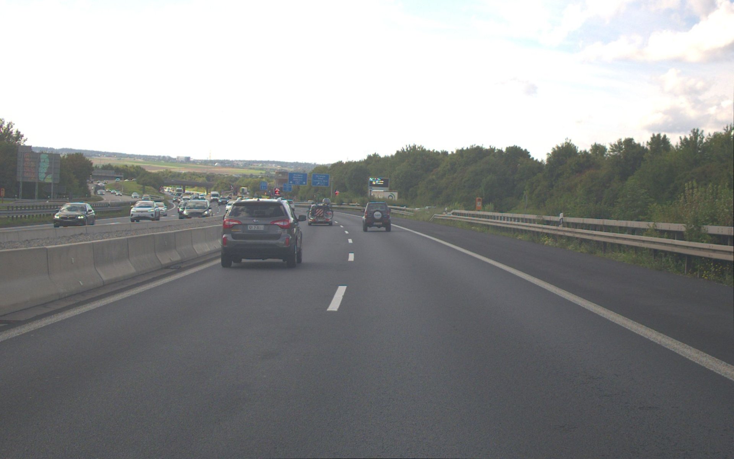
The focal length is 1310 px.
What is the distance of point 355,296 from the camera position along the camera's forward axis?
21906 millimetres

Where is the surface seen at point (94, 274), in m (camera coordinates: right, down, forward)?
(-4.88, 0.89, 23.72)

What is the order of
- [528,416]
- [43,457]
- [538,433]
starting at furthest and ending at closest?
[528,416] > [538,433] > [43,457]

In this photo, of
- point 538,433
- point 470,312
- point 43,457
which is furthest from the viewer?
point 470,312

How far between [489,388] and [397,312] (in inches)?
306

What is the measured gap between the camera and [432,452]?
323 inches

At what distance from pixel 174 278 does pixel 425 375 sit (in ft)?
52.0

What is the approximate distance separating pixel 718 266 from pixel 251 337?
18.9 m

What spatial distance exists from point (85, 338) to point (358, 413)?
6219 millimetres

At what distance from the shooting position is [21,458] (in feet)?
26.1

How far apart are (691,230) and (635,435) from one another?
26162 mm

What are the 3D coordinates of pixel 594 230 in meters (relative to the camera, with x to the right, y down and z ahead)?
(8.31, 0.22, 47.38)

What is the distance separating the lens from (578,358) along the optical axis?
1323 centimetres

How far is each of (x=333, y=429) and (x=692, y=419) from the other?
261 centimetres

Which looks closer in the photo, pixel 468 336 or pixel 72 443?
pixel 72 443

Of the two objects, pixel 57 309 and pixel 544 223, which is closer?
pixel 57 309

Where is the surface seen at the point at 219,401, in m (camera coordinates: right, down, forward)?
(-1.13, 1.37, 10.23)

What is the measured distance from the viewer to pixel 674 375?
38.7 ft

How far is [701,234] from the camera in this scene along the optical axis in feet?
103

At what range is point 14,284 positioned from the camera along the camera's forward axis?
741 inches

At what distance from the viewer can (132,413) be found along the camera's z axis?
377 inches

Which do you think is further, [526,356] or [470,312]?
[470,312]

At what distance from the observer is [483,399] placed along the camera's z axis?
10.3m
